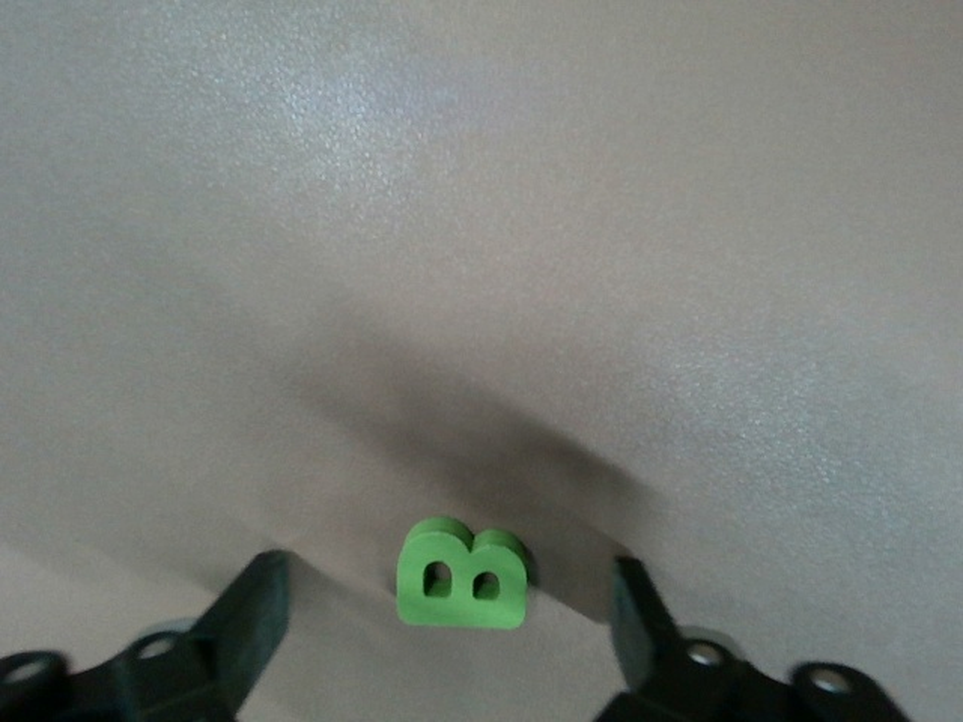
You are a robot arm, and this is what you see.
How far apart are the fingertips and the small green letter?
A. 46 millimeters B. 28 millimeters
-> B. 28 millimeters
